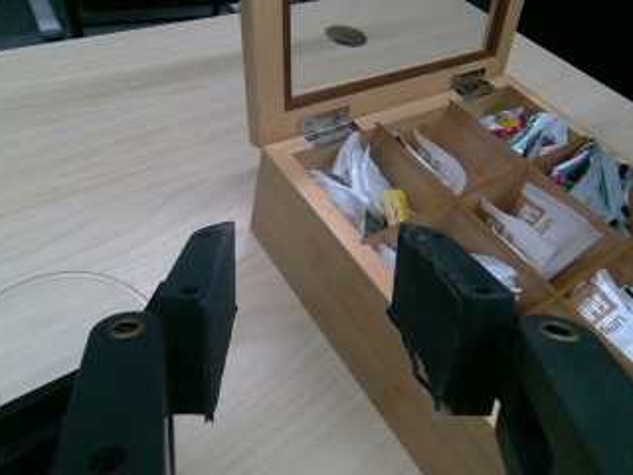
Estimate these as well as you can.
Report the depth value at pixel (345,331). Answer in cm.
23.7 centimeters
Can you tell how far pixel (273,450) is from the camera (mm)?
215 millimeters
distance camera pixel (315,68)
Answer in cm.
25.5 centimeters
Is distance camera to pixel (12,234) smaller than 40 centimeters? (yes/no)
Yes
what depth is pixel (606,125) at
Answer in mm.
483 millimeters
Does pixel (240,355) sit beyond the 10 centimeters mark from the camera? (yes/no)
Yes
